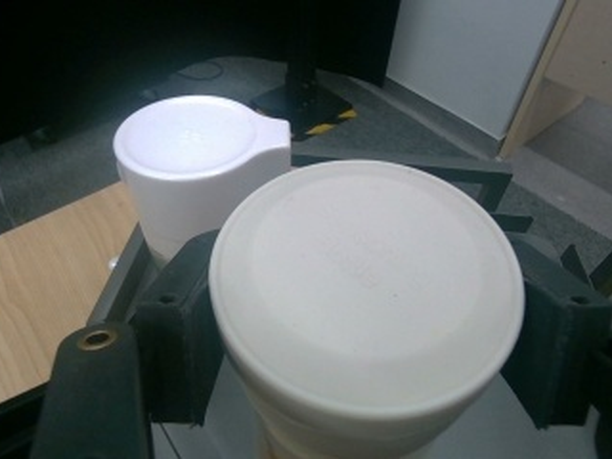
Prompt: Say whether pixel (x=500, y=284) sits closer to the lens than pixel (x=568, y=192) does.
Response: yes

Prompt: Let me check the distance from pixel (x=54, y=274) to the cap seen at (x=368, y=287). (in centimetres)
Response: 52.4 centimetres

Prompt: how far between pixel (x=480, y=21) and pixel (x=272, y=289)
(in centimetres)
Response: 163.4 centimetres

